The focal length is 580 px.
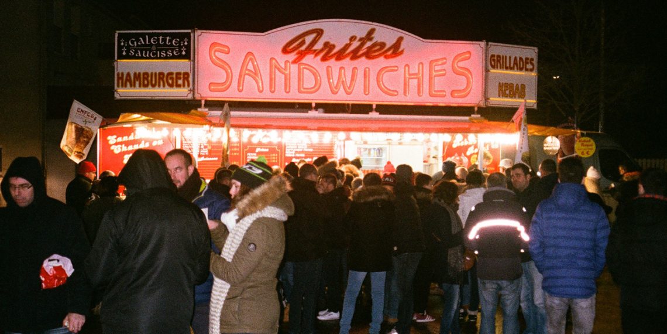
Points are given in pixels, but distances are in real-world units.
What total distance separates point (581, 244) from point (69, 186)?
24.4 ft

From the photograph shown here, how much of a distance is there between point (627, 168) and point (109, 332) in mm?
14825

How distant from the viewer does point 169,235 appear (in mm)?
3855

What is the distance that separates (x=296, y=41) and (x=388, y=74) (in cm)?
224

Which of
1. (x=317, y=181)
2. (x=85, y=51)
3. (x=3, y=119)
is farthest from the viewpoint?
(x=85, y=51)

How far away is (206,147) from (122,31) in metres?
3.44

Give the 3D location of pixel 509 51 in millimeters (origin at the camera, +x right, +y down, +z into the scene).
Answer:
(4320, -2839, 14180)

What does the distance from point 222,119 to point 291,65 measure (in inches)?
111

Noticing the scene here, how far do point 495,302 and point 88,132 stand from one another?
8.32 m

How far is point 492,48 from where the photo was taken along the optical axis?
13891mm

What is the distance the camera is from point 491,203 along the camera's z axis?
20.5 ft

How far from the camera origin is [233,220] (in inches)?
180

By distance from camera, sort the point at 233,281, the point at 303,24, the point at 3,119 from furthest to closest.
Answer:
the point at 3,119, the point at 303,24, the point at 233,281

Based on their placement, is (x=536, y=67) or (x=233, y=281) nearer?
(x=233, y=281)

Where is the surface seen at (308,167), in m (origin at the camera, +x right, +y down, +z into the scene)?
(-0.33, 0.00, 7.54)

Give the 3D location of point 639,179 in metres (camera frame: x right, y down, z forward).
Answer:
(2.80, 0.11, 5.27)

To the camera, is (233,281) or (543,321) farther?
(543,321)

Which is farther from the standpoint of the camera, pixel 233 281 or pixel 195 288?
pixel 195 288

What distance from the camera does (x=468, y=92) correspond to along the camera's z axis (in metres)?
13.8

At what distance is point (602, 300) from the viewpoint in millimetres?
9859

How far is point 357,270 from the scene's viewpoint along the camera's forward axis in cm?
730

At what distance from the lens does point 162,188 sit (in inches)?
157

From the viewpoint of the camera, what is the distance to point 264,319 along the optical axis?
168 inches
